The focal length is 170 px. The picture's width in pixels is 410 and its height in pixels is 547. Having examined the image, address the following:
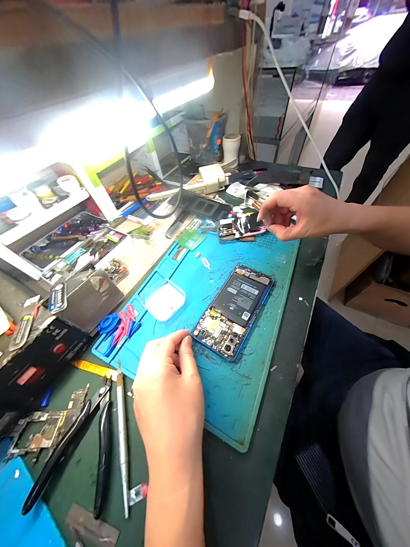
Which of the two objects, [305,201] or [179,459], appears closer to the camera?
[179,459]

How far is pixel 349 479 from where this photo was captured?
0.870 feet

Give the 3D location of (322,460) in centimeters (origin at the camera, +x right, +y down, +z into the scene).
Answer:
(20.2, 32.0, 29.8)

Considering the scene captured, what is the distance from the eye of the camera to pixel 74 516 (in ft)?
0.57

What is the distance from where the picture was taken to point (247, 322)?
266 mm

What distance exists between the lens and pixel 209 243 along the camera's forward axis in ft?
1.25

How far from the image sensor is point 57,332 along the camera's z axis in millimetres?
222

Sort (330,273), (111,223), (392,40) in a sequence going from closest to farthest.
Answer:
(111,223), (392,40), (330,273)

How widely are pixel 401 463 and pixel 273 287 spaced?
0.25 m

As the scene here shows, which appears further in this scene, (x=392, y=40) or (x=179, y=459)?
(x=392, y=40)

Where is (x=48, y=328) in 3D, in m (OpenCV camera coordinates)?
(-0.190, 0.066, 0.210)

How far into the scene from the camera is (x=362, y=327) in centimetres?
99.3

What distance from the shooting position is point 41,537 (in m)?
0.16

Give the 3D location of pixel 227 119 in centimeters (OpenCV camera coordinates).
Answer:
(6.8, -47.0, 52.9)

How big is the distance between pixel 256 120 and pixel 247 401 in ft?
4.25

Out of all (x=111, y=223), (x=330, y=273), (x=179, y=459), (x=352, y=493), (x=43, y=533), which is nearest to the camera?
(x=179, y=459)

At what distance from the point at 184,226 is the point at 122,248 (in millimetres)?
148

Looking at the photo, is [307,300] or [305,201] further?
[307,300]

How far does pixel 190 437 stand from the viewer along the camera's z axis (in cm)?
15.4

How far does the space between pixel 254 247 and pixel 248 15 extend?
378mm

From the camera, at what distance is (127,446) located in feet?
0.66

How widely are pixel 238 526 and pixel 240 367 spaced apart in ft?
0.43

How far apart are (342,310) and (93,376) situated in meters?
1.25
